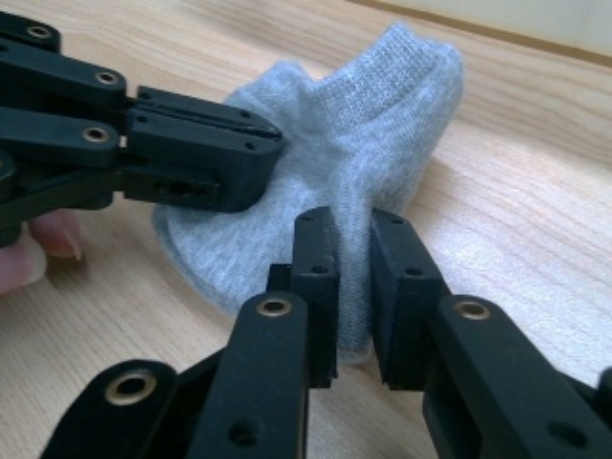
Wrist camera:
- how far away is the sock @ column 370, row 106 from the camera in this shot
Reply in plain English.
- I'd say 93 mm.
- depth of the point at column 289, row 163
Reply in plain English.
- That's 105 mm.
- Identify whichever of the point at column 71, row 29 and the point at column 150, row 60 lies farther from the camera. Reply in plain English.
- The point at column 71, row 29 is farther.
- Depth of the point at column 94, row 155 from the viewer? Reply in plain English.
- Roughly 92 mm.
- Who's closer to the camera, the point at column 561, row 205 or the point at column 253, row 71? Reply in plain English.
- The point at column 561, row 205 sits closer.
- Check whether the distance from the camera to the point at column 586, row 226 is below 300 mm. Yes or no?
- Yes.
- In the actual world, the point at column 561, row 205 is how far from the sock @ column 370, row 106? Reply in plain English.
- I'd say 64 mm.
